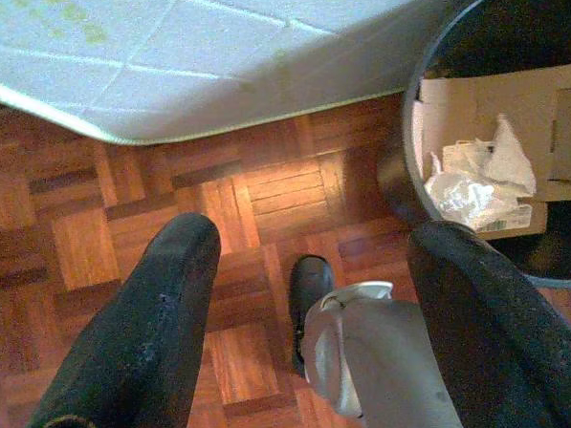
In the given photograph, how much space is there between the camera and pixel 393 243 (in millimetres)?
626

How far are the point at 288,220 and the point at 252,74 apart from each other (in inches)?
10.66

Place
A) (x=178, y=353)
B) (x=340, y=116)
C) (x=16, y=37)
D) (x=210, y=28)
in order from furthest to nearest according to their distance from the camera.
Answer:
(x=340, y=116) → (x=210, y=28) → (x=16, y=37) → (x=178, y=353)

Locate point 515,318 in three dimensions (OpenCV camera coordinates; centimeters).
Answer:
(3.8, 1.7, 6.3)

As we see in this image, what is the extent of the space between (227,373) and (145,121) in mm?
414

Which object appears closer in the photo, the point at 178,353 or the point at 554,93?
the point at 178,353

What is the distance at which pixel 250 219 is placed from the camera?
63.7 centimetres

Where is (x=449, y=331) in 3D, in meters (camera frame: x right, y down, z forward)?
(0.035, 0.025, 0.083)

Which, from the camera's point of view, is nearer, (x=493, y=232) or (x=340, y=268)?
(x=493, y=232)

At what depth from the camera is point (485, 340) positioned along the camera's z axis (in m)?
0.068

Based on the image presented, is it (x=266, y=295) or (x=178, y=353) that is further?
(x=266, y=295)

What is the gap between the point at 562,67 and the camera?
425 millimetres

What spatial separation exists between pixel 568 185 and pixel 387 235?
25.1 centimetres

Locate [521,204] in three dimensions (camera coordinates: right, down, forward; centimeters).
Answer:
(28.1, -1.1, 45.8)

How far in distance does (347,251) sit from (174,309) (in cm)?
58.1

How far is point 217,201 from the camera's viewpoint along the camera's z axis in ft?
2.088

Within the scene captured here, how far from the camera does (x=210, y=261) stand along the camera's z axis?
0.094 metres

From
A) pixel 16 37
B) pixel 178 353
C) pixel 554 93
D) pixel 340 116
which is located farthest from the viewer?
pixel 340 116

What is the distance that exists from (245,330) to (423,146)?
39.8 centimetres

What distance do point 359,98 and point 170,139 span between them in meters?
0.299

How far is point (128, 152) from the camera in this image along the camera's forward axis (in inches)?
24.93

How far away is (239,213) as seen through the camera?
0.637m

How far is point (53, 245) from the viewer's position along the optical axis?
64.2 centimetres
